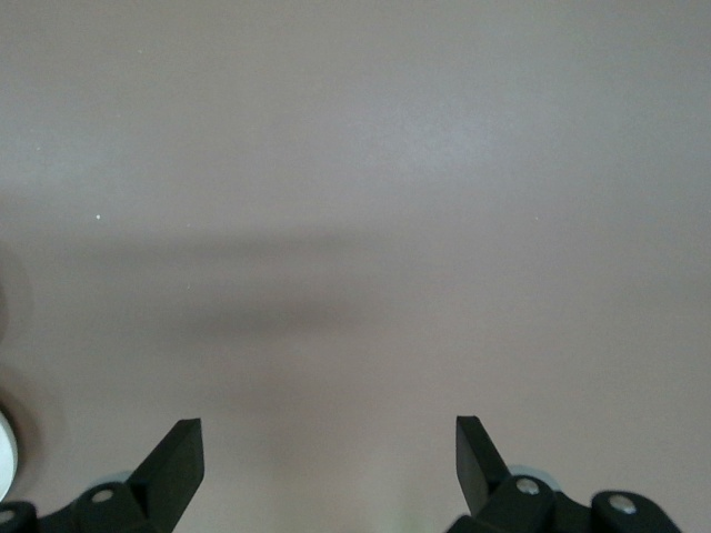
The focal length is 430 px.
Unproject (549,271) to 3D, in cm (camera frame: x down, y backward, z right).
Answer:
(0.4, -55.3, 24.7)

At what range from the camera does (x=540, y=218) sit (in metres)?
0.540

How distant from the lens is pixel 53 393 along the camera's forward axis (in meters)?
0.606

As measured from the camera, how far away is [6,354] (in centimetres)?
59.5

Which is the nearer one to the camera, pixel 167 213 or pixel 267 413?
pixel 167 213

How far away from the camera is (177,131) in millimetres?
530

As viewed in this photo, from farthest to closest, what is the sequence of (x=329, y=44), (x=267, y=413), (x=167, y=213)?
(x=267, y=413) → (x=167, y=213) → (x=329, y=44)

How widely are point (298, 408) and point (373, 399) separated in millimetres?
107

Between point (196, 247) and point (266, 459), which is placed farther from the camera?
point (266, 459)

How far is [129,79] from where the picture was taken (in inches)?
20.43

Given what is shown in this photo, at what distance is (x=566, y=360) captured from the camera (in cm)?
57.7

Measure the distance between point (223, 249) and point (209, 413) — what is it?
0.239m

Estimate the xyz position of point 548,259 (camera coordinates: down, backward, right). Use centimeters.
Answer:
(-1.2, -55.1, 24.4)

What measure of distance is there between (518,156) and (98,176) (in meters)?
0.528

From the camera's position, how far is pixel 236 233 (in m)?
0.554

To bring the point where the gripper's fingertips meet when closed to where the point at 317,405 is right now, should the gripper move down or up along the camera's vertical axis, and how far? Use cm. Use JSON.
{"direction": "down", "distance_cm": 13.3}

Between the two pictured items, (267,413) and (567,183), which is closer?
(567,183)

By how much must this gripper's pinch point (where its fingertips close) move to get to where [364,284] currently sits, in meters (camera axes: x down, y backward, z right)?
(-0.038, -0.399, 0.019)

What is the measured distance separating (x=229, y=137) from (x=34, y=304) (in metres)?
0.355

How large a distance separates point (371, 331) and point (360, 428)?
5.70 inches

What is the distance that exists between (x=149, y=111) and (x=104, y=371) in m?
0.359

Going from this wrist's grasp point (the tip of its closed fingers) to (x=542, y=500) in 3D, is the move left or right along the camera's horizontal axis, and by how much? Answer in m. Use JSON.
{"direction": "right", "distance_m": 0.054}

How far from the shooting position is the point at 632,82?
0.505 meters

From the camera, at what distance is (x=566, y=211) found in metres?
0.538

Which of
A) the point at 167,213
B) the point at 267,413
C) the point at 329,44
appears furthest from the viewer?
the point at 267,413

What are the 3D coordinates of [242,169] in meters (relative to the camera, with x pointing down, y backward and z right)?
(-0.124, -0.537, -0.145)

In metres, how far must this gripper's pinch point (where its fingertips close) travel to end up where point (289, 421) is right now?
0.477
